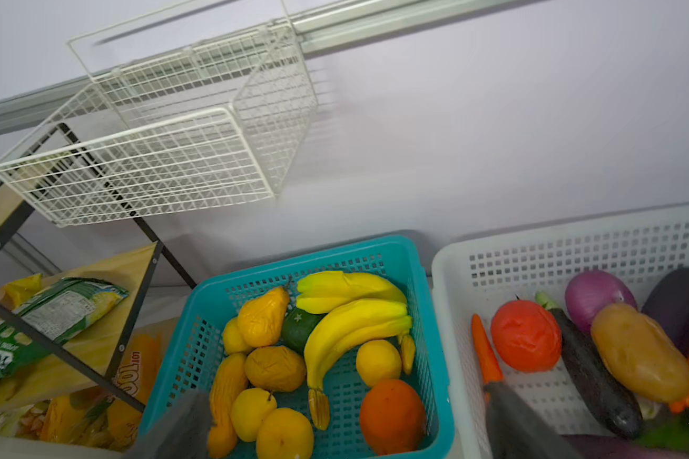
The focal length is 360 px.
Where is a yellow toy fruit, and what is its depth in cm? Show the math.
Pixel: (283, 434)
Edge pixels: (257, 438), (313, 438)
Apparent size = 313 − 257 = 56 px
Physical size ≈ 6.4 cm
Depth = focal length × physical size ÷ apparent size = 360 × 6.4 ÷ 56 = 41.1 cm
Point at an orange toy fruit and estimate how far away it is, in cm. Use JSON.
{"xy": [392, 412], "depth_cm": 37.5}
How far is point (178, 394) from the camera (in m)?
0.458
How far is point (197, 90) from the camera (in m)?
0.423
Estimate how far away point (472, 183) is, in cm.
45.9
